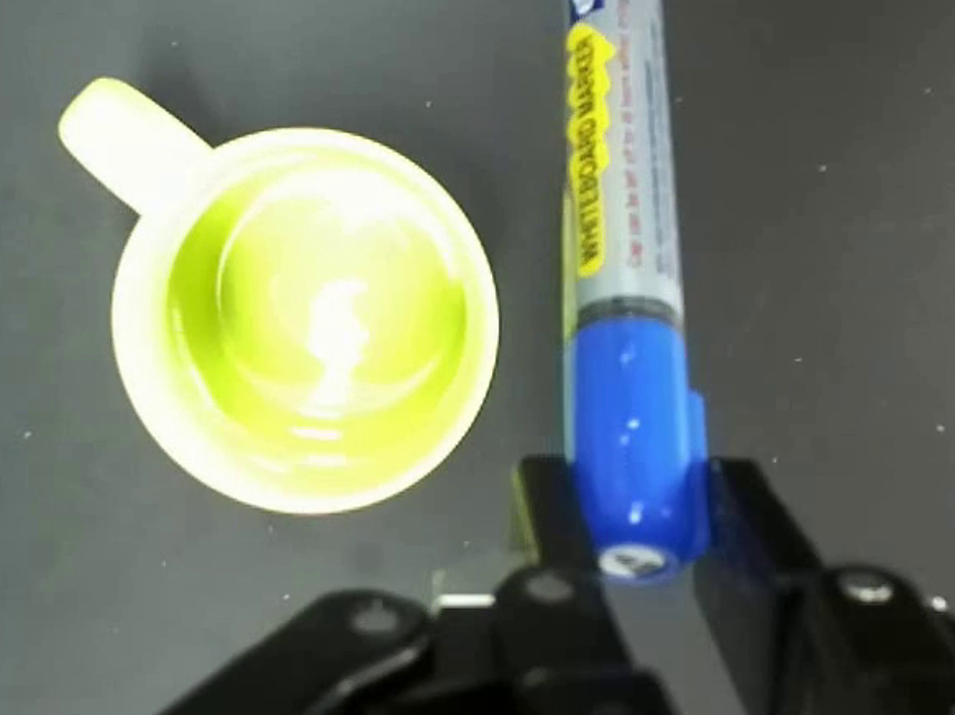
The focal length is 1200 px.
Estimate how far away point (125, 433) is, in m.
0.375
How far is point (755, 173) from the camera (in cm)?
35.9
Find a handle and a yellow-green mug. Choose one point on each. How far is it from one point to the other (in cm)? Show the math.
Handle: at (127, 140), depth ≈ 28.5 cm
Yellow-green mug: at (301, 312), depth ≈ 35.8 cm
Difference in the image plane ≈ 4.8 cm
Depth difference = 35.8 - 28.5 = 7.3 cm
Straight-line distance = sqrt(difference in the image plane^2 + depth difference^2) = sqrt(4.8^2 + 7.3^2) = 8.7 cm
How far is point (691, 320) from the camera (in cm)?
36.6
